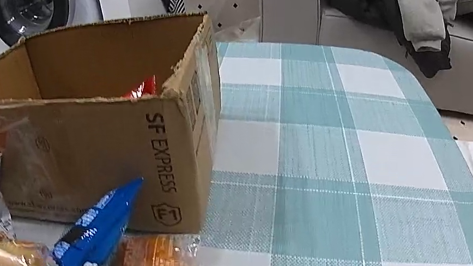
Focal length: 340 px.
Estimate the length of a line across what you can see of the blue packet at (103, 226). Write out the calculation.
Physical size ≈ 2.4 cm
Edges: (86, 210), (119, 240)
Size in pixels = sqrt((119 - 86)^2 + (240 - 210)^2) = 45 px
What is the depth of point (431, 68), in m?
0.81
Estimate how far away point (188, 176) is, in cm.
18.2
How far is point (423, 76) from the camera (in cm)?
90.5
